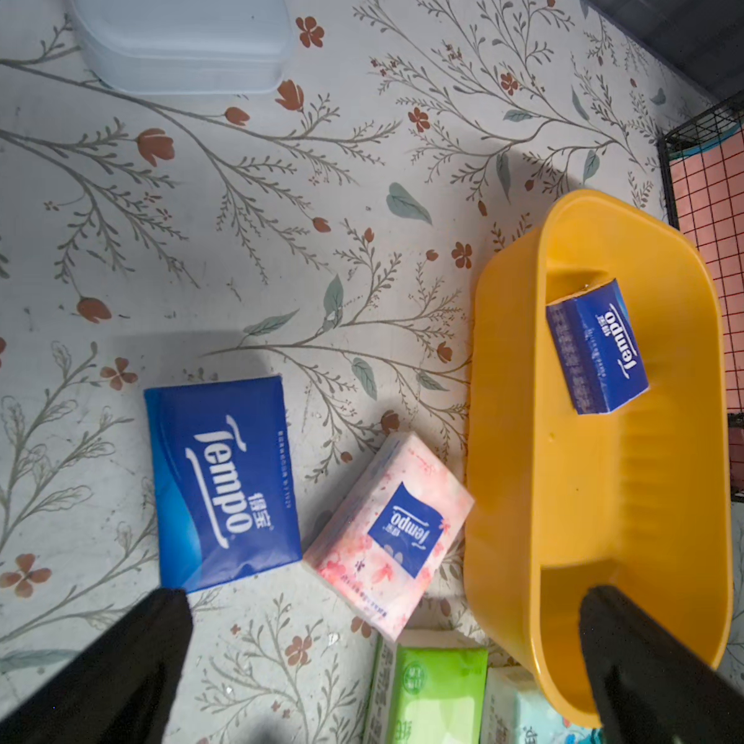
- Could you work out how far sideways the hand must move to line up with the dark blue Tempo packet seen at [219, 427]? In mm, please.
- About 61 mm to the left, I think.
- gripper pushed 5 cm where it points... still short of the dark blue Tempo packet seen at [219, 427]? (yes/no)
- Yes
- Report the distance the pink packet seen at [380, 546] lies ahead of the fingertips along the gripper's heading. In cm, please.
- Still 7.2 cm.
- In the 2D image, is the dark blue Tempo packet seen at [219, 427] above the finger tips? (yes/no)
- Yes.
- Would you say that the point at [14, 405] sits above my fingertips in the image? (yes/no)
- Yes.
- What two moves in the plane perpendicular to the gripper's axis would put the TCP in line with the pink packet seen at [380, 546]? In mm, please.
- Move the gripper 1 mm to the right and 62 mm down.
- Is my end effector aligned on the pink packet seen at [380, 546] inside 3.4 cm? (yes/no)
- No
